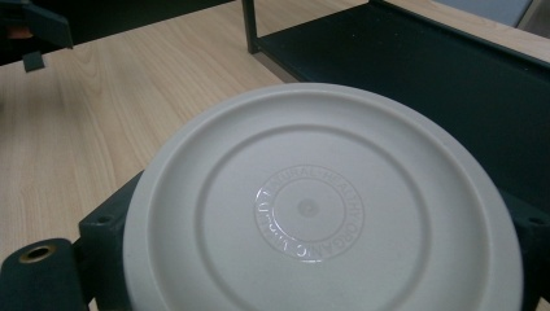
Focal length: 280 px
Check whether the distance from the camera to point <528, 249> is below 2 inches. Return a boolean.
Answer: false
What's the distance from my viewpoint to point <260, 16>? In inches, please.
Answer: 16.1 inches
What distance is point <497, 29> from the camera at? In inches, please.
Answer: 13.9 inches
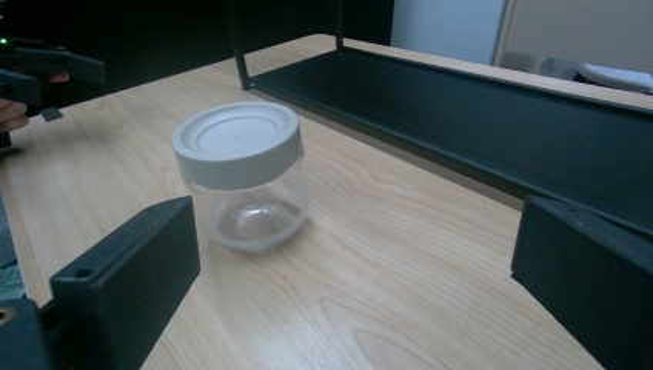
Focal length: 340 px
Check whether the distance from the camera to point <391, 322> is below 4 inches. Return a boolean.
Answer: false
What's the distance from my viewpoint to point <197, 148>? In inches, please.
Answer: 7.9 inches
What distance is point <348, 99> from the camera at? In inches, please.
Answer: 16.2 inches
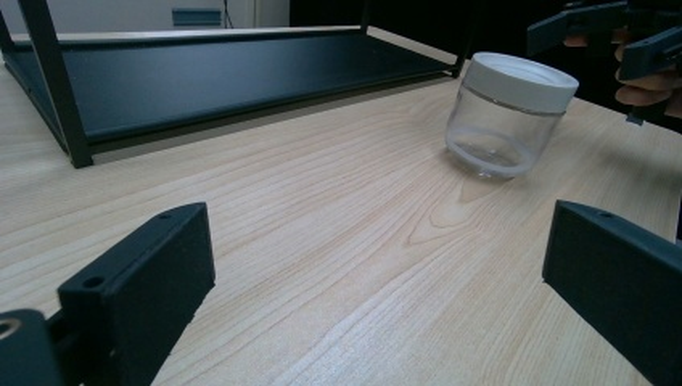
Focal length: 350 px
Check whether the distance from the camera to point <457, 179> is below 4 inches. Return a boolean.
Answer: false
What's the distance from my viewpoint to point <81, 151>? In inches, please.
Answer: 8.3 inches
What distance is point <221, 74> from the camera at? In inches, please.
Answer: 13.7 inches
